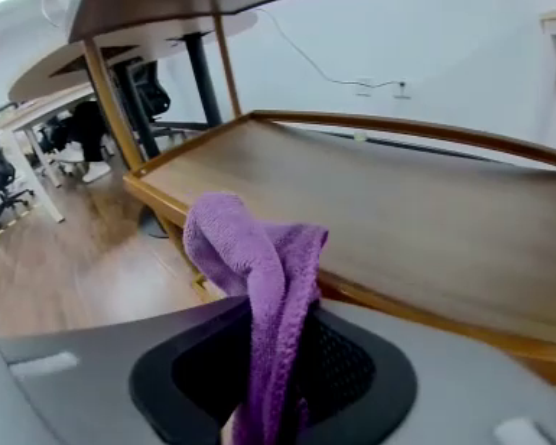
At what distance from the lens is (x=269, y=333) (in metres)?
0.082

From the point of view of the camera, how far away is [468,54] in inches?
19.77

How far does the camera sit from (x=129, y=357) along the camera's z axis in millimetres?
59

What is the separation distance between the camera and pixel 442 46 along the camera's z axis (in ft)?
1.799

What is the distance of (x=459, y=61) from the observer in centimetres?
54.2
